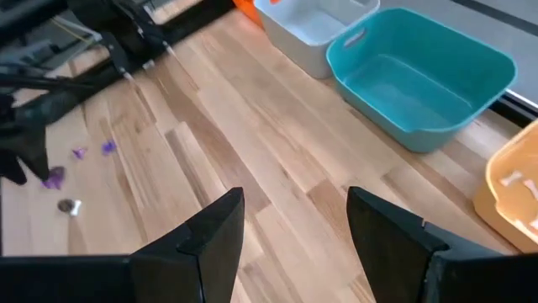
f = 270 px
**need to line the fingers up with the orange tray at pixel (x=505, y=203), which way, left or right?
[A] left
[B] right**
B

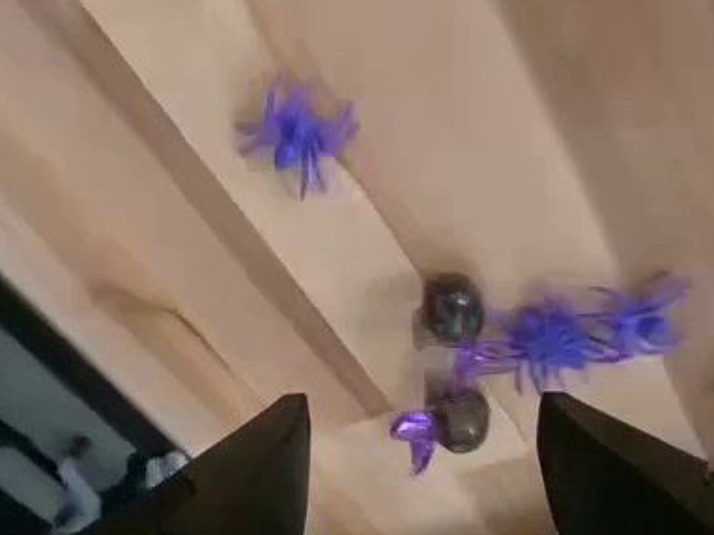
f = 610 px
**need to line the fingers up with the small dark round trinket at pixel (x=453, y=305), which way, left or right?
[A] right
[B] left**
A

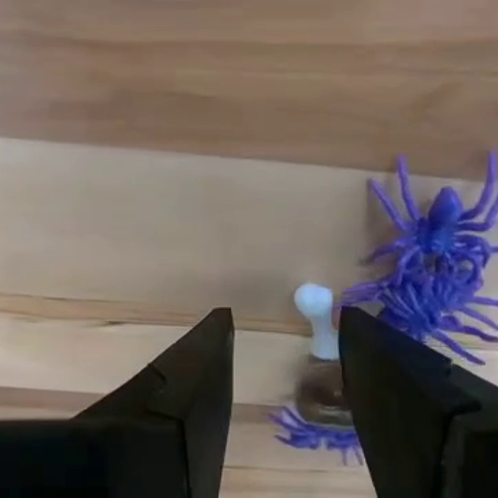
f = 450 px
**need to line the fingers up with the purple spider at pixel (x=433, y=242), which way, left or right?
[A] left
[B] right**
B

